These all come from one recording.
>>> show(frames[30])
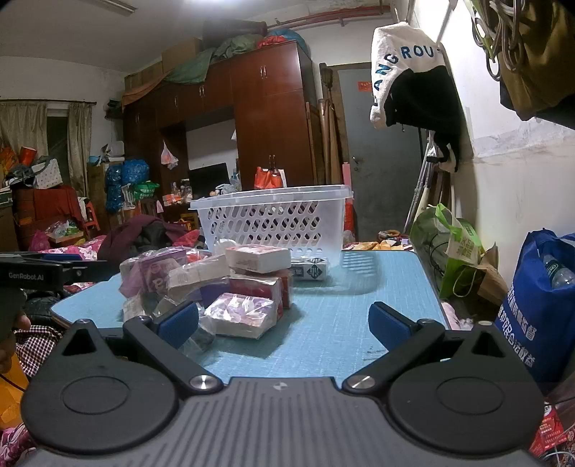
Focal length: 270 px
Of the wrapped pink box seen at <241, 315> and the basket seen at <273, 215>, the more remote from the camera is the basket.
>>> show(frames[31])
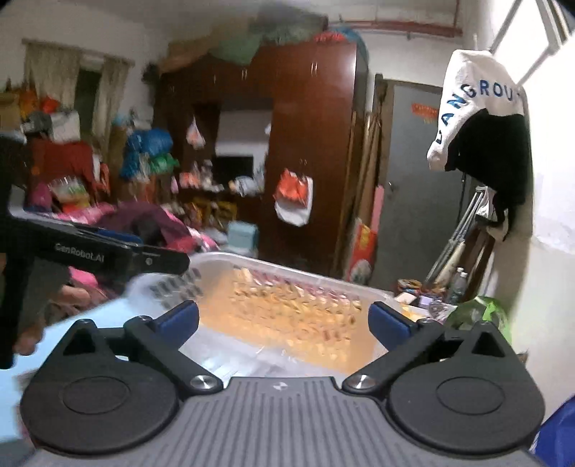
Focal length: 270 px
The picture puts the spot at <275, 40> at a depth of 2.17 m.
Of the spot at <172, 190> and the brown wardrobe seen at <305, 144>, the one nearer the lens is the brown wardrobe seen at <305, 144>.
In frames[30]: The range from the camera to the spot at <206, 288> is 0.29 m.
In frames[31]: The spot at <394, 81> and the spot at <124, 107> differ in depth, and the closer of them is the spot at <394, 81>.
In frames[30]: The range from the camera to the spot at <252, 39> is 2.29 m.
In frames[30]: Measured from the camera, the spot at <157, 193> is 3.12 m away.
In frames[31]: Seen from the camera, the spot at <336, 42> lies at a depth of 1.95 m.
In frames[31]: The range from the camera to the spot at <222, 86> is 2.55 m.
